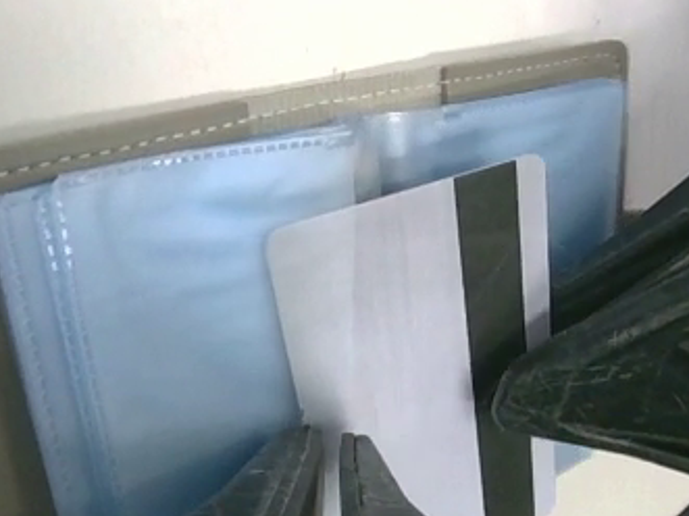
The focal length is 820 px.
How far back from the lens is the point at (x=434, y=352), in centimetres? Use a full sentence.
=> The point at (x=434, y=352) sits 16.3 centimetres from the camera.
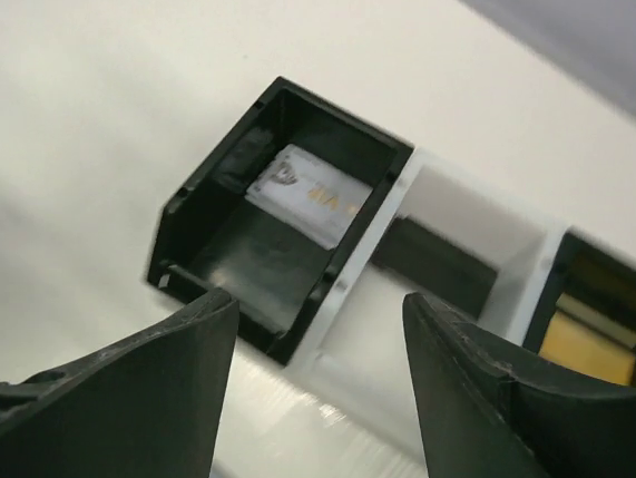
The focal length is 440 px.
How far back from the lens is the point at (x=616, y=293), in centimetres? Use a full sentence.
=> The point at (x=616, y=293) sits 31.5 centimetres from the camera.
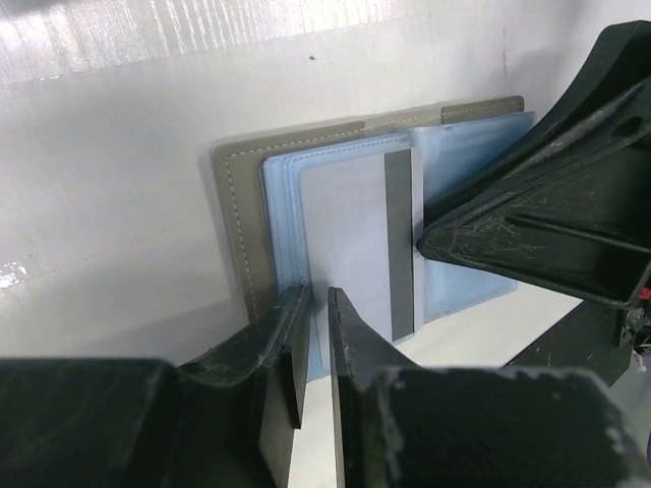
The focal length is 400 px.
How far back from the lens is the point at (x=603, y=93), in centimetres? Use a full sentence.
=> The point at (x=603, y=93) sits 15.3 centimetres from the camera.
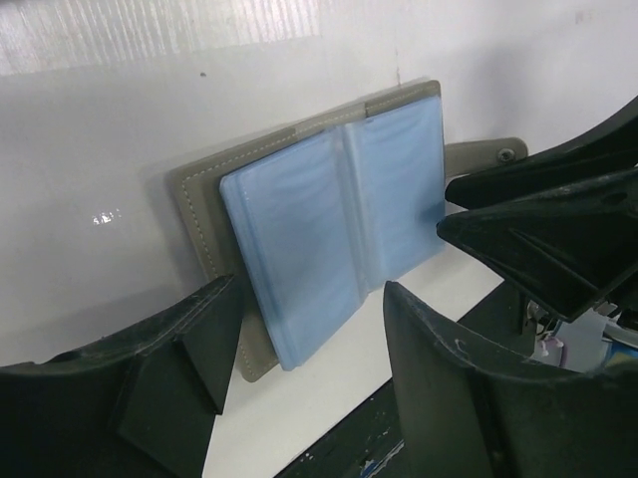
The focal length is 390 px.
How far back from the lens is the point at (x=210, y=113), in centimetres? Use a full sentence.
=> The point at (x=210, y=113) sits 14.9 centimetres from the camera.
